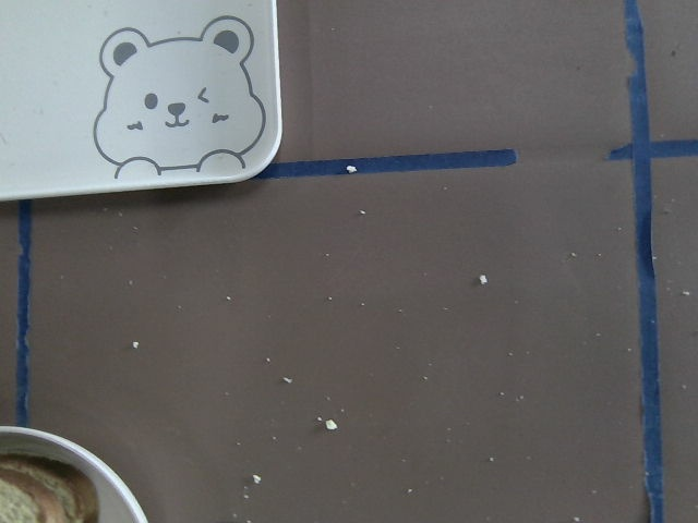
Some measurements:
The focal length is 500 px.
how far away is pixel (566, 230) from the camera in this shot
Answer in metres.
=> Its depth is about 0.304 m.
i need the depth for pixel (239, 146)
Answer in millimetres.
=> Around 326 mm.
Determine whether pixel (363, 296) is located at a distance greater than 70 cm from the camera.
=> no
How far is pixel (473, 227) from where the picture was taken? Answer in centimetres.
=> About 31.0 cm.
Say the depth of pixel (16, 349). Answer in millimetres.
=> The camera is 340 mm from pixel (16, 349).
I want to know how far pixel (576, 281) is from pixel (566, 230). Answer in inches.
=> I get 1.2 in.
